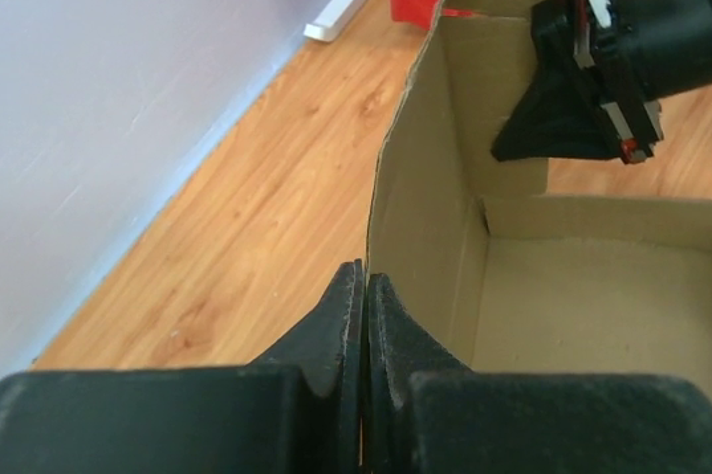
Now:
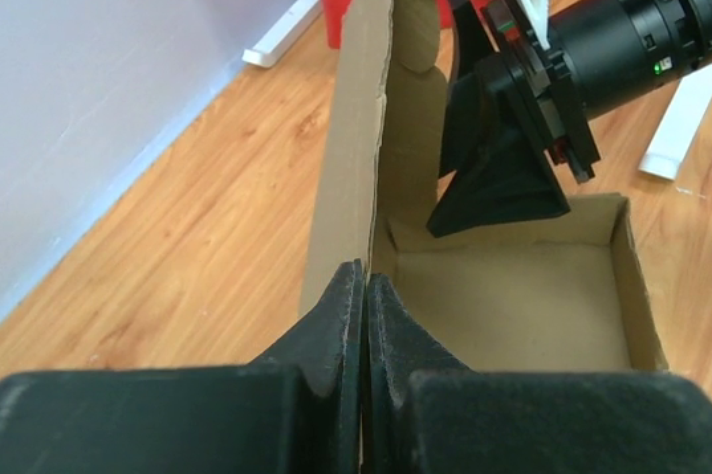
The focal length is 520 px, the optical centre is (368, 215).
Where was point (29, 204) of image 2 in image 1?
[108, 186]
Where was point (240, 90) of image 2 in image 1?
[302, 66]
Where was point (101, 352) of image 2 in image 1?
[180, 329]
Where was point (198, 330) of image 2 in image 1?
[269, 310]
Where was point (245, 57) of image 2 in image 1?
[307, 32]
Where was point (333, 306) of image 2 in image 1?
on the gripper
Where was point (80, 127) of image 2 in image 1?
[151, 111]
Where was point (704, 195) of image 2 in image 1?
out of view
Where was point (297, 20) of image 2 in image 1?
out of view
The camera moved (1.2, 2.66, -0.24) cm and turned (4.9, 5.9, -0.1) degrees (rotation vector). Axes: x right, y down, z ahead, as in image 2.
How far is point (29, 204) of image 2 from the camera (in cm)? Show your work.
Same point in image 1: (108, 186)
Lens distortion: small
Without the rotation = (108, 186) rotated by (-4.9, -5.9, 0.1) degrees = (38, 230)
Shift in y = 230 - 204 = 26 px
Pixels from centre = 230 - 215 = 15 px
Depth = (focal length · move down - pixels from centre · move ahead) / shift = (520 · 2.66 - 15 · (-0.24)) / 26 = (1383.2 - (-3.6)) / 26 = 1386.8 / 26 = 53.3 cm
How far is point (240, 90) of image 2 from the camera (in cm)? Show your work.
Same point in image 1: (302, 66)
Lens distortion: small
Without the rotation = (302, 66) rotated by (-4.9, -5.9, 0.1) degrees = (249, 111)
Shift in y = 111 - 90 = 21 px
Pixels from centre = 111 - 215 = -104 px
Depth = (focal length · move down - pixels from centre · move ahead) / shift = (520 · 2.66 - (-104) · (-0.24)) / 21 = (1383.2 - 24.96) / 21 = 1358.24 / 21 = 64.7 cm
